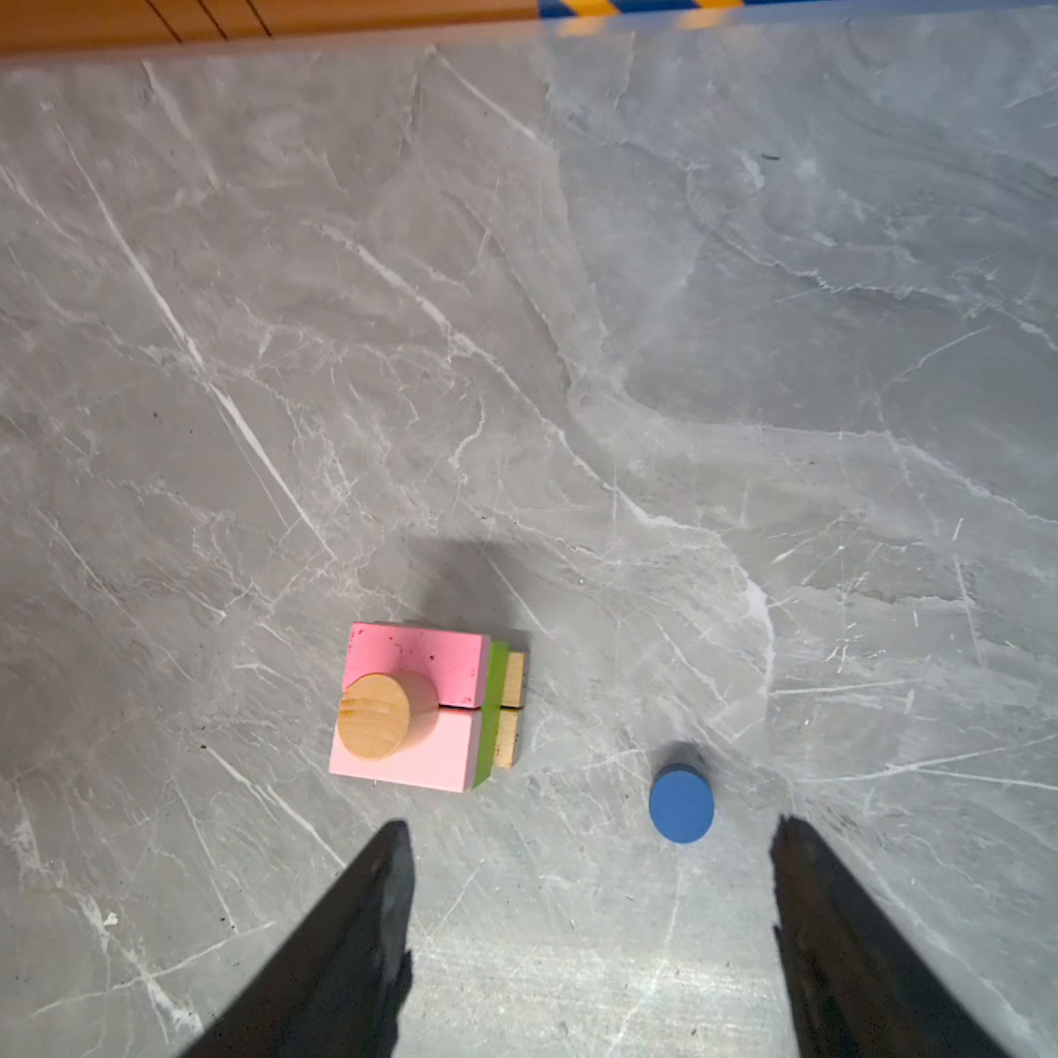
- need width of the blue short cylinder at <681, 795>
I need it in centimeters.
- 3.0cm
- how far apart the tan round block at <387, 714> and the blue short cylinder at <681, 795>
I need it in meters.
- 0.139m
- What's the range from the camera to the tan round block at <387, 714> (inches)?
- 8.8in
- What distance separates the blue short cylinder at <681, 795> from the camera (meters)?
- 0.275m
